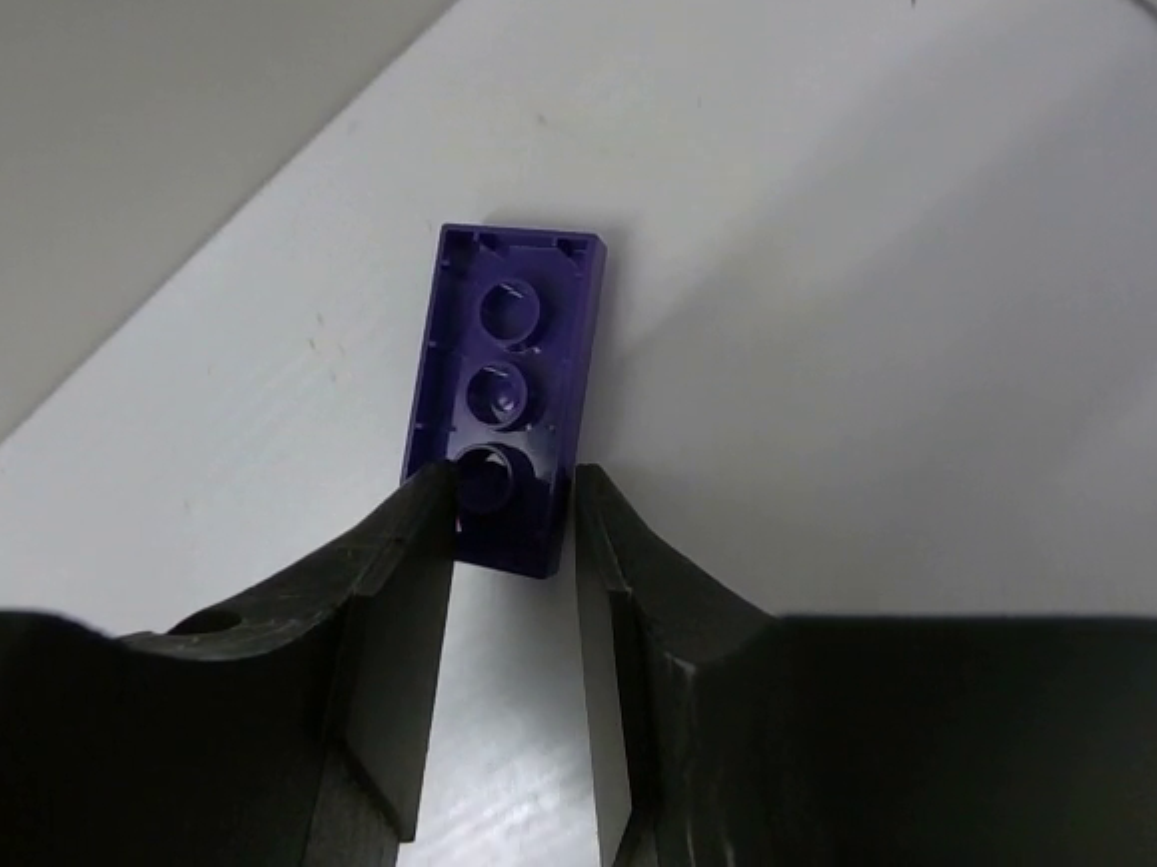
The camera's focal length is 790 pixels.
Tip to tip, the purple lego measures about 6 cm.
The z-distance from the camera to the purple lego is 15 cm.
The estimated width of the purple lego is 3 cm.
